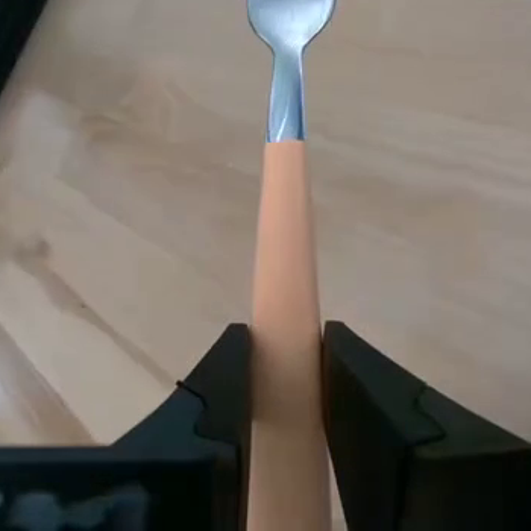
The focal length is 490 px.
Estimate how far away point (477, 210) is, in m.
0.155
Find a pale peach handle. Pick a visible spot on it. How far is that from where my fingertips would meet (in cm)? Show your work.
Where the fingertips would meet: pixel (285, 342), depth ≈ 10.9 cm
Pale peach handle: pixel (287, 461), depth ≈ 9.5 cm
Ahead = object depth - fingertip depth = 9.5 - 10.9 = -1.4 cm
Right of the fingertips ≈ -0.1 cm
Down from the fingertips ≈ 2.1 cm
Total distance = sqrt(ahead^2 + right^2 + down^2) = sqrt((-1.4)^2 + (-0.1)^2 + 2.1^2) = 2.5 cm
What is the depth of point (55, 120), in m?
0.318
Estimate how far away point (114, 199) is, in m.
0.262
